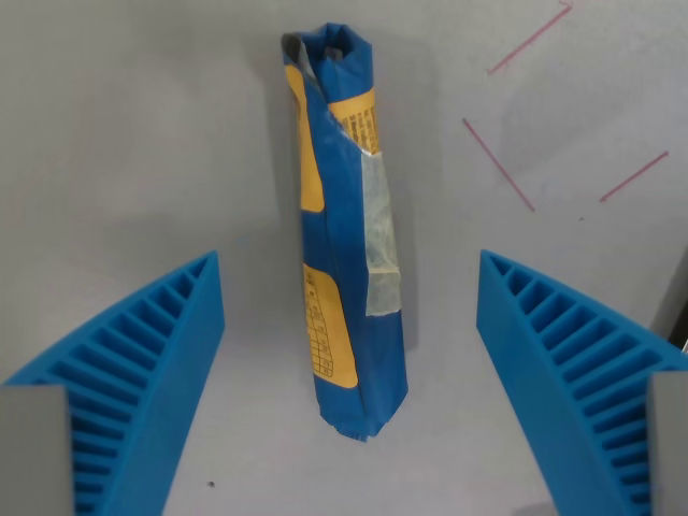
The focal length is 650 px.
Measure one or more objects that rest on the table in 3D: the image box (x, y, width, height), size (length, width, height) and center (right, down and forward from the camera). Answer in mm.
blue rolled plastic packet: [282, 24, 125, 417], [150, 34, 37], [2, -3, 234] mm

